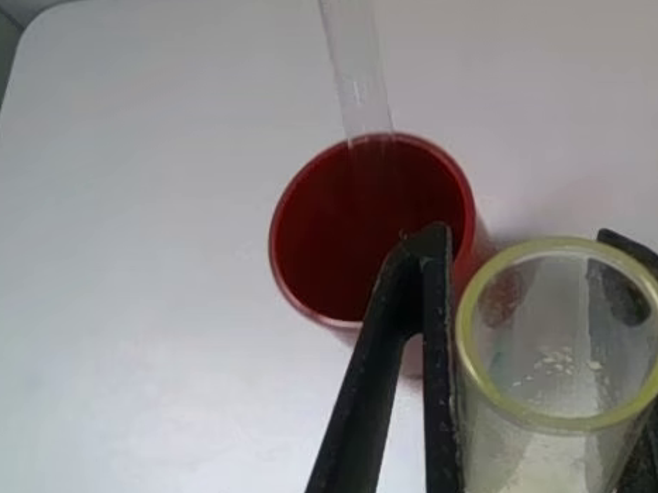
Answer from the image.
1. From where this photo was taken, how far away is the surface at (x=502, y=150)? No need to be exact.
0.45 m
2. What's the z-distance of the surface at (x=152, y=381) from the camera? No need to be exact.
0.47 m
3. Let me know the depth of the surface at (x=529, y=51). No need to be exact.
0.46 m
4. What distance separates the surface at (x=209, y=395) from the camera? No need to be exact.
0.45 m
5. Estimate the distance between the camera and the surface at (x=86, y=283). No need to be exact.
0.51 m
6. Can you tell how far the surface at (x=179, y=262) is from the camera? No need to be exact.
0.49 m
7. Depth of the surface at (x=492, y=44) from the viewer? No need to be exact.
0.47 m
